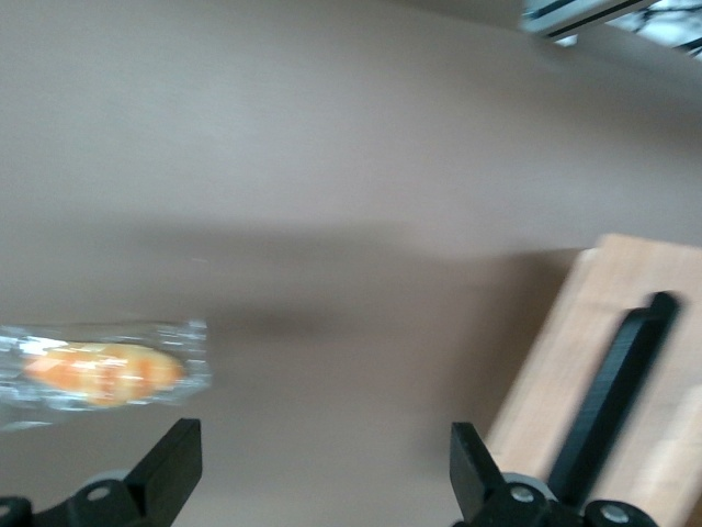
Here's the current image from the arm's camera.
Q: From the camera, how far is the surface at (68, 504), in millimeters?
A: It's 99 millimeters away.
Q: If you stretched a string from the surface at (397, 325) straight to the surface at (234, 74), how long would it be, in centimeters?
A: Straight line: 34.7 centimeters.
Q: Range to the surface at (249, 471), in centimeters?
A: Approximately 54.1 centimeters.
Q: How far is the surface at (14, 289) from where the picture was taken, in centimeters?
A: Around 41.8 centimeters.
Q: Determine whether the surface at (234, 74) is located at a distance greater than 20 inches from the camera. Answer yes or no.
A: No
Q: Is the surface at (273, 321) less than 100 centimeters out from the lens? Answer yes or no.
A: Yes
